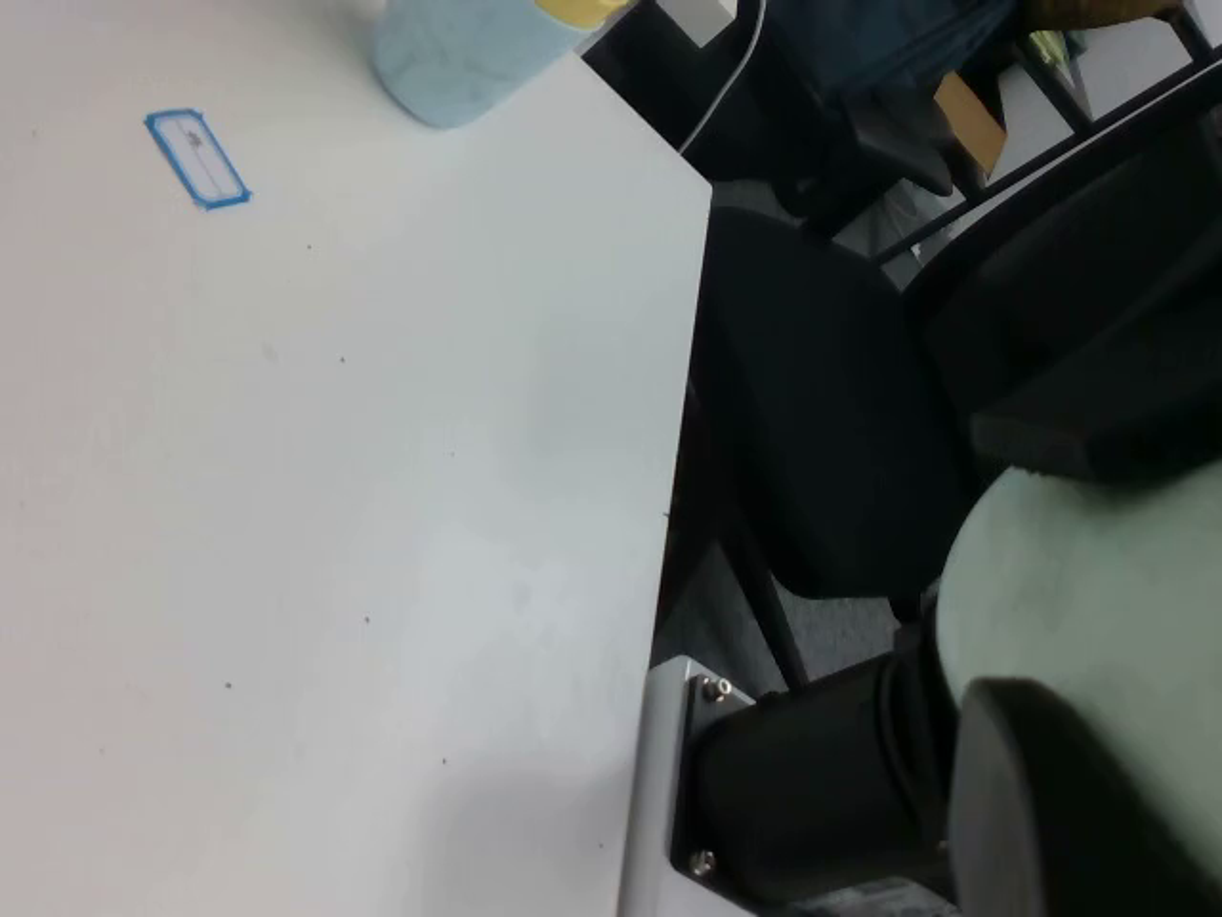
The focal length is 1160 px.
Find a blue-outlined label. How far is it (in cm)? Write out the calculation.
Pixel: (197, 155)
Opposite edges: (168, 111), (226, 205)
Apparent size = √((226 − 168)² + (205 − 111)²) = 110 px
True size ≈ 4.0 cm
Distance = focal length × true size ÷ apparent size = 1160 × 4.0 ÷ 110 = 42.2 cm
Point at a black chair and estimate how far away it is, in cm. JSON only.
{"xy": [820, 442], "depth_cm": 127.2}
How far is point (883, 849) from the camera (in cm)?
36.9
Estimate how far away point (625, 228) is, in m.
0.625
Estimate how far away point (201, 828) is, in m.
0.311
